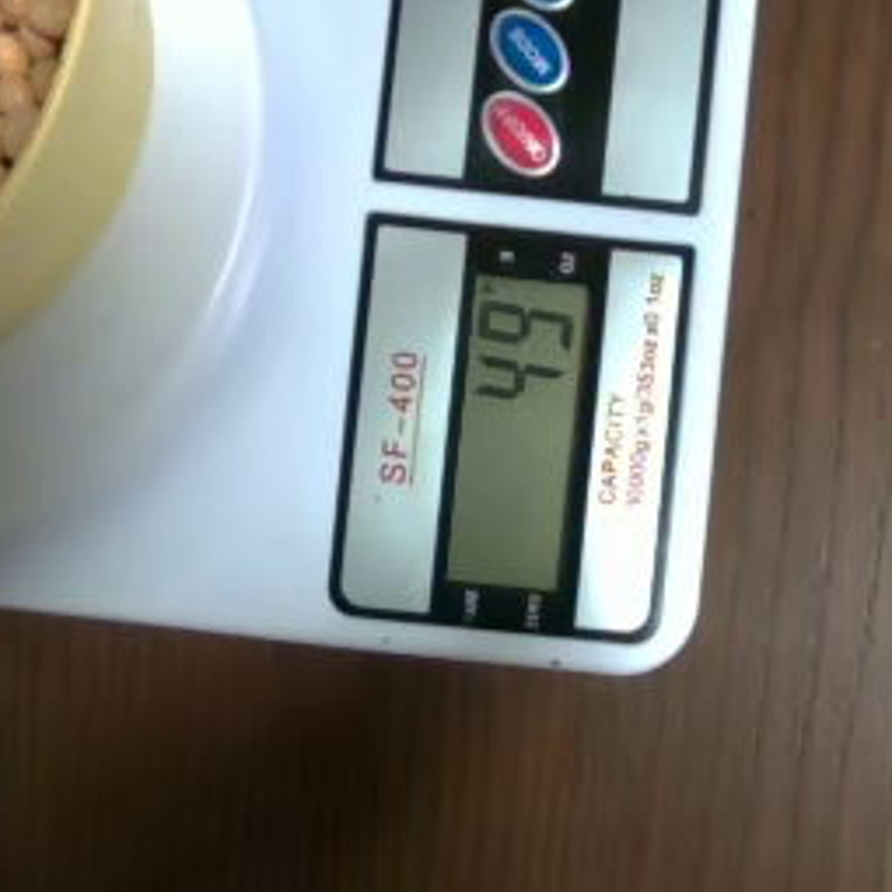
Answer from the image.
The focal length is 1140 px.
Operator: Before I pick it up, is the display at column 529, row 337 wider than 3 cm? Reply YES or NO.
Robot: NO
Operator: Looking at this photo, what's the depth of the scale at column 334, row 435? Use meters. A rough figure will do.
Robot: Roughly 0.19 m.
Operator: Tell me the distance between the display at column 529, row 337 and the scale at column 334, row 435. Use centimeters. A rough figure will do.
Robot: It's about 4 cm.
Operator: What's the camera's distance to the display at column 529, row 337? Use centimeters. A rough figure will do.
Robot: That's 20 cm.
